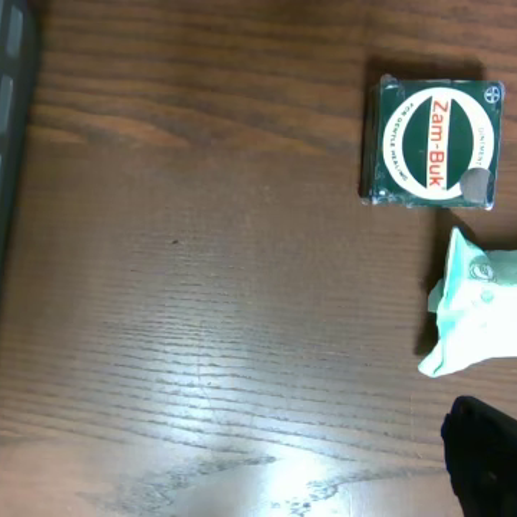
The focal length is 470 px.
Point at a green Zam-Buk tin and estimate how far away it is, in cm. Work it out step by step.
Pixel: (432, 128)
Edge pixels: (366, 138), (499, 146)
Size in pixels = sqrt((499 - 366)**2 + (146 - 138)**2) = 133 px
True size ~ 6.4 cm
Depth = focal length * true size / size in pixels = 470 * 6.4 / 133 = 22.6 cm
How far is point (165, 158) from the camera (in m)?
0.266
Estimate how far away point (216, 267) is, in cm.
27.1
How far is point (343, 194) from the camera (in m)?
0.262
